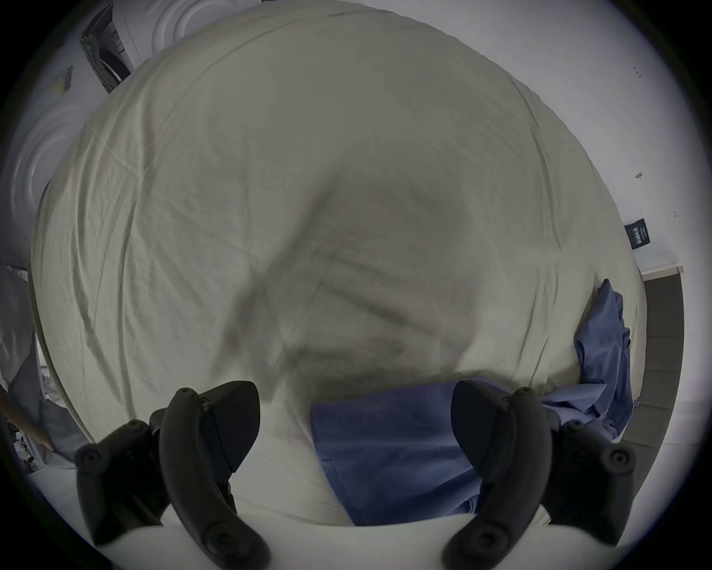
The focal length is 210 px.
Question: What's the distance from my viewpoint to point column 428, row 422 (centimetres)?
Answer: 10.8cm

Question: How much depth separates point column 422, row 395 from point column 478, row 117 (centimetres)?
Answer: 4.6cm

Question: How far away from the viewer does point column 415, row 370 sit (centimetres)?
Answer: 11.6cm

